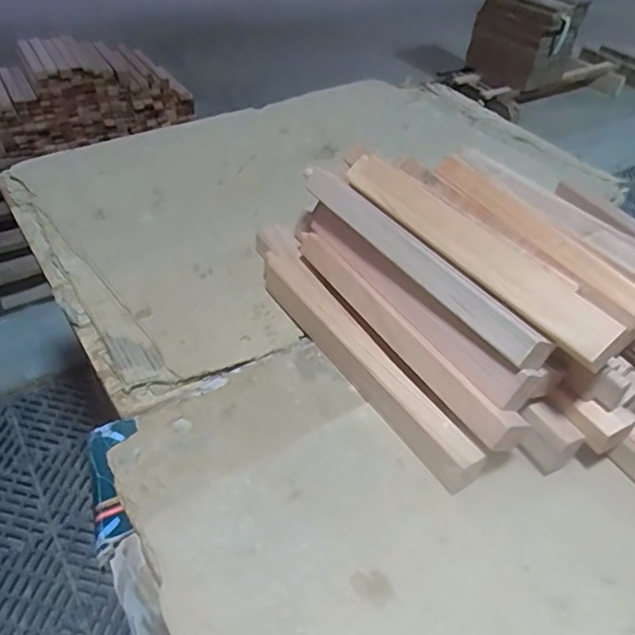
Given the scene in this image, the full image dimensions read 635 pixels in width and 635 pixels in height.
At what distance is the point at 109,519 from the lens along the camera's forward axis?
496mm

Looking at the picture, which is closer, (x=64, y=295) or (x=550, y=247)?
(x=550, y=247)

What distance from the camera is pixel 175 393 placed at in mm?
603

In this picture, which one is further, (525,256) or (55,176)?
(55,176)

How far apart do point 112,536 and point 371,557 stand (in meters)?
0.222

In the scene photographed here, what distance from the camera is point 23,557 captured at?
119.9 centimetres

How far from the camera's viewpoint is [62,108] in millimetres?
2088

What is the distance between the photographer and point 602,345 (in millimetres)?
451

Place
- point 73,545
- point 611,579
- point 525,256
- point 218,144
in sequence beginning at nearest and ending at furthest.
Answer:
point 611,579, point 525,256, point 218,144, point 73,545

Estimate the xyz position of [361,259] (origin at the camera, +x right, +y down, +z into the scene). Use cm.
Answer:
(4.8, -6.4, 62.5)

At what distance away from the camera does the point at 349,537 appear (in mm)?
475

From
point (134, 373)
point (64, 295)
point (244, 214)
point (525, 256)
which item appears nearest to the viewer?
point (525, 256)

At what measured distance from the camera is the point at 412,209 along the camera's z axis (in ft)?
2.042

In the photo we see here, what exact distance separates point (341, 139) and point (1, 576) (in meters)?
1.102

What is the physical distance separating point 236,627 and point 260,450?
15.1cm

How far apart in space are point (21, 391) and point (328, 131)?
41.93 inches

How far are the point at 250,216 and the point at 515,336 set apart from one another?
18.32 inches

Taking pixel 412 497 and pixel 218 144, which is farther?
pixel 218 144

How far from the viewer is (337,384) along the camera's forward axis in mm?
596

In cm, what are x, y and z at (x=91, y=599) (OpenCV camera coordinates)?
(-46.2, 57.7, 117.2)

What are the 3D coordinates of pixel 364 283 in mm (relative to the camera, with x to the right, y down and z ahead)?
(51, -36, 615)

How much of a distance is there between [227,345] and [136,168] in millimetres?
415

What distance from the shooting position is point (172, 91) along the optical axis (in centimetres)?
227.4
